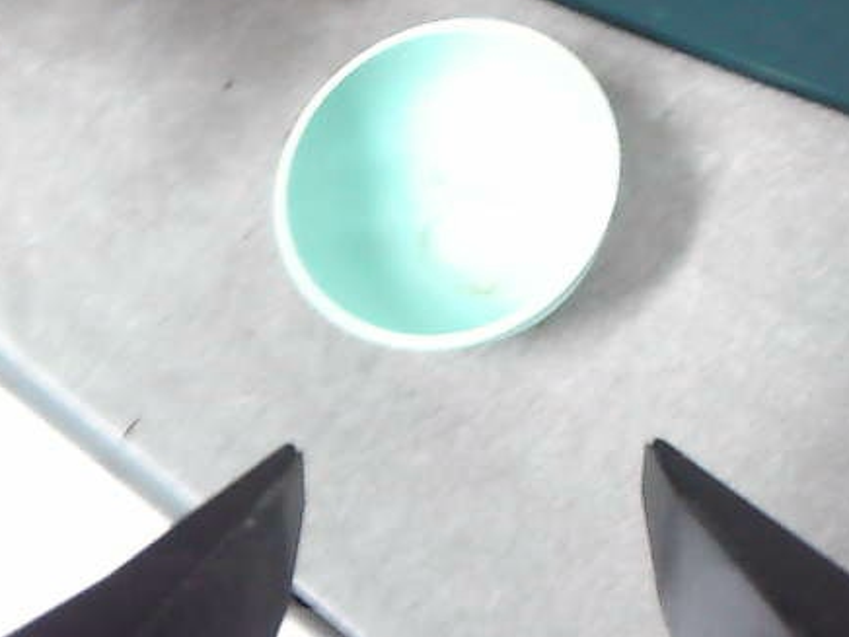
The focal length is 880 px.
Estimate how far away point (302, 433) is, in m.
0.34
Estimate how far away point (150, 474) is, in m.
0.35
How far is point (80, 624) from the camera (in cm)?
7.8
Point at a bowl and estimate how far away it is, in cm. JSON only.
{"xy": [446, 180], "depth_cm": 35.9}
